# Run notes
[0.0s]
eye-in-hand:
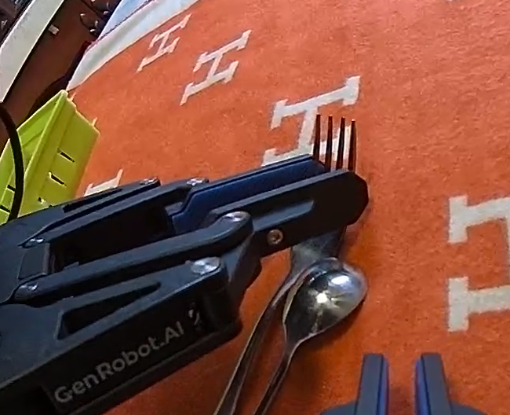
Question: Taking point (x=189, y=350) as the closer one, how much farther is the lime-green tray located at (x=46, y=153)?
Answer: approx. 0.231 metres

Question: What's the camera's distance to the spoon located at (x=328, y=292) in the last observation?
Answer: approx. 0.155 metres

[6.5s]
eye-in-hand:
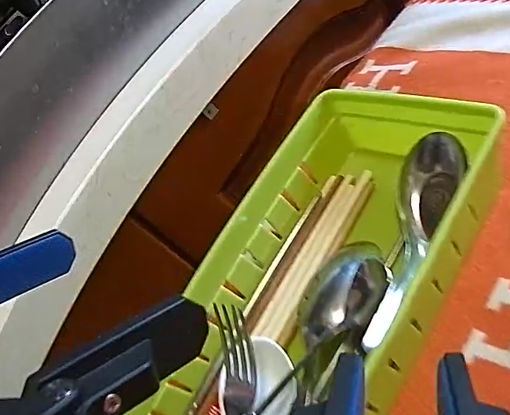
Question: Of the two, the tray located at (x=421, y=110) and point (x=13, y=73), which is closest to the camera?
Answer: the tray located at (x=421, y=110)

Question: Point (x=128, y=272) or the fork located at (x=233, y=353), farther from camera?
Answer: point (x=128, y=272)

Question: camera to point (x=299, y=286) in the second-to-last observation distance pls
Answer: approx. 0.164 metres

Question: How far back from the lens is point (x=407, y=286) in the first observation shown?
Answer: approx. 0.142 metres

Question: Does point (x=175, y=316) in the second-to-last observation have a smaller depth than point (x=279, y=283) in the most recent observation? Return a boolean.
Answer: true

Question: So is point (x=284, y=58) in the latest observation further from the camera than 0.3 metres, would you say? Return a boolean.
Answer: true

